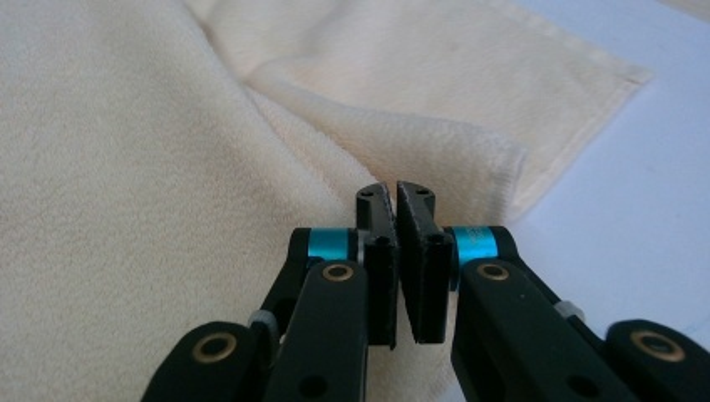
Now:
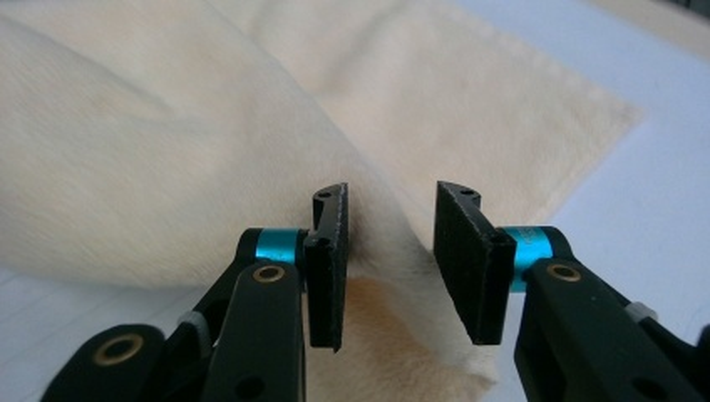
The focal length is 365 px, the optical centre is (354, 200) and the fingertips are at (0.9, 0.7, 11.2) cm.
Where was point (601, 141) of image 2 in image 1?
[606, 103]
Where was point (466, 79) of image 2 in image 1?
[456, 41]
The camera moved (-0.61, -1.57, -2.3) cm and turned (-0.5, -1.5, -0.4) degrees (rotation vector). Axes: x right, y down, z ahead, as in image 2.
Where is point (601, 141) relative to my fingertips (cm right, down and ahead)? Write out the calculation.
Same point in image 1: (606, 103)
Lens distortion: small
With the camera's turn undone = (606, 103) rotated by (0.5, 1.5, 0.4) degrees = (622, 100)
Disparity in y = 100 - 141 = -41 px
Pixels from centre = 100 - 200 = -100 px
Depth = (focal length * move down - pixels from centre * move ahead) / disparity = (365 * (-1.57) - (-100) * (-2.3)) / (-41) = (-573.05 - 230) / (-41) = -803.05 / (-41) = 19.6 cm
Right of the camera = (x - centre x) * depth / focal length = (601 - 354) * 19.6 / 365 = 13.3 cm
Down from the camera = (y - centre y) * depth / focal length = (141 - 200) * 19.6 / 365 = -3.2 cm
From the fingertips = (right, down, depth) - fingertips = (13.3, -3.2, 19.6) - (0.9, 0.7, 11.2) = (12.4, -3.9, 8.4) cm
Between the fingers? no
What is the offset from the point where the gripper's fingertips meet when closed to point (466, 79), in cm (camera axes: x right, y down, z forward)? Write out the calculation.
Same point in image 1: (456, 41)
Lens distortion: small
With the camera's turn undone = (456, 41) rotated by (0.5, 1.5, 0.4) degrees = (468, 37)
Disparity in y = 37 - 79 = -42 px
Pixels from centre = 37 - 200 = -163 px
Depth = (focal length * move down - pixels from centre * move ahead) / disparity = (365 * (-1.57) - (-163) * (-2.3)) / (-42) = (-573.05 - 374.9) / (-42) = -947.95 / (-42) = 22.6 cm
Right of the camera = (x - centre x) * depth / focal length = (466 - 354) * 22.6 / 365 = 6.9 cm
Down from the camera = (y - centre y) * depth / focal length = (79 - 200) * 22.6 / 365 = -7.5 cm
From the fingertips = (right, down, depth) - fingertips = (6.9, -7.5, 22.6) - (0.9, 0.7, 11.2) = (6.0, -8.2, 11.4) cm
Between the fingers? no
